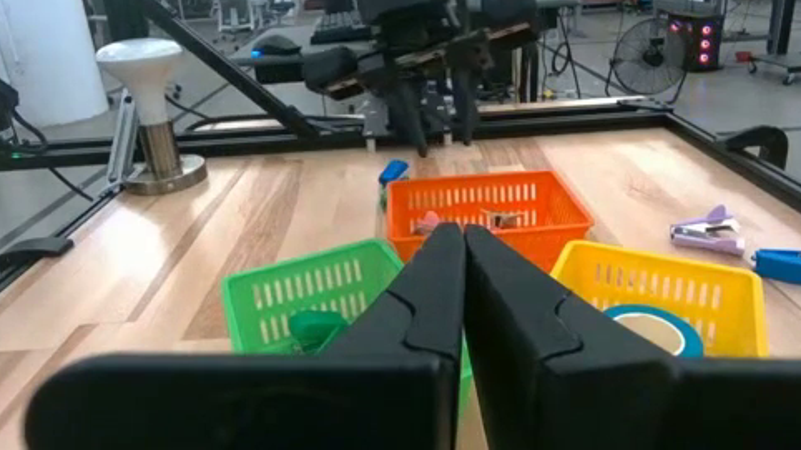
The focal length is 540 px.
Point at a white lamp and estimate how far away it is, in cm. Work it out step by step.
Location: (138, 60)
Opposite edges: (136, 40), (167, 191)
Apparent span = √((167 - 136)² + (191 - 40)²) = 154 px
Actual span ≈ 18.1 cm
Distance = focal length · actual span / apparent span = 540 · 18.1 / 154 = 63.5 cm
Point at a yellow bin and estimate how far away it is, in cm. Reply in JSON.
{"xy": [712, 293], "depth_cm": 32.8}
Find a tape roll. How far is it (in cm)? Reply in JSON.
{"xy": [652, 322], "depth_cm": 33.1}
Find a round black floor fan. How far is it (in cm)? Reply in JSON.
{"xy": [648, 62], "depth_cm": 340.0}
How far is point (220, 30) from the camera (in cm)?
402.2
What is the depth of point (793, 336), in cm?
34.8
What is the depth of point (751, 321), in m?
0.285
